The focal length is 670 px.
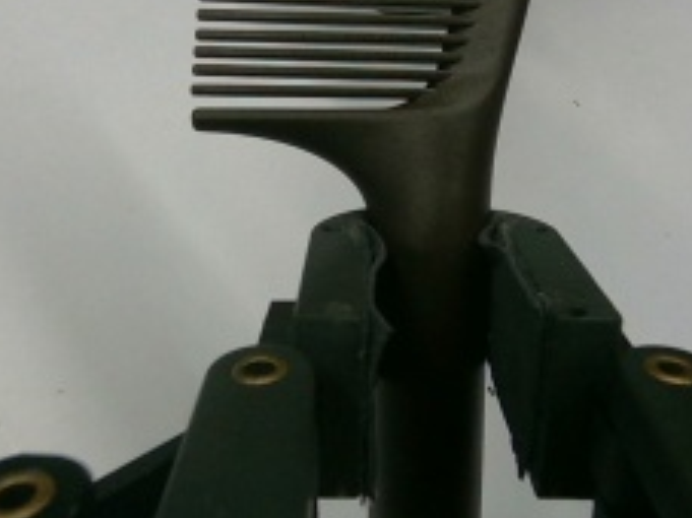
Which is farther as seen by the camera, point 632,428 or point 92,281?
point 92,281

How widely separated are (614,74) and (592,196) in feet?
0.20

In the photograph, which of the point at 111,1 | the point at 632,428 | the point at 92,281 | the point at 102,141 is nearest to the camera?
the point at 632,428

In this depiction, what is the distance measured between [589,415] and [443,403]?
22mm

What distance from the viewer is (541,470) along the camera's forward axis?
0.07 metres

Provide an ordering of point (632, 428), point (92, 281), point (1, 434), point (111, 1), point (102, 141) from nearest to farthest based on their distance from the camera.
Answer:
point (632, 428), point (1, 434), point (92, 281), point (102, 141), point (111, 1)

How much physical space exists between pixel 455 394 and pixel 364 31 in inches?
1.92

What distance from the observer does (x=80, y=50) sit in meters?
0.24

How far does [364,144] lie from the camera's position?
8.4 cm

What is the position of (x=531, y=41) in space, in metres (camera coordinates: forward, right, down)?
(0.260, 0.075, -0.088)

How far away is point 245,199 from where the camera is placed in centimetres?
21.7

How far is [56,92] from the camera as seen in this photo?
0.768 feet

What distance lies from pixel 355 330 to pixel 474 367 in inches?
1.06

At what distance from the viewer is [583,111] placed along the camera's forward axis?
24.6 centimetres

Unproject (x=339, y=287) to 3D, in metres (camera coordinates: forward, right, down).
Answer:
(0.075, -0.001, 0.003)

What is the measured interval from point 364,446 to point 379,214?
3.0 cm

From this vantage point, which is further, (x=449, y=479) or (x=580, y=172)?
(x=580, y=172)

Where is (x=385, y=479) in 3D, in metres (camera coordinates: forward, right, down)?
(0.092, 0.006, 0.030)

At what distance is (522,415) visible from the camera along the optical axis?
7.7 centimetres

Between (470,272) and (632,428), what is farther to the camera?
(470,272)

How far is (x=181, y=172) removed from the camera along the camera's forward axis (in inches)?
8.71

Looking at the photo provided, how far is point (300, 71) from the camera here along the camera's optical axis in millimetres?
85
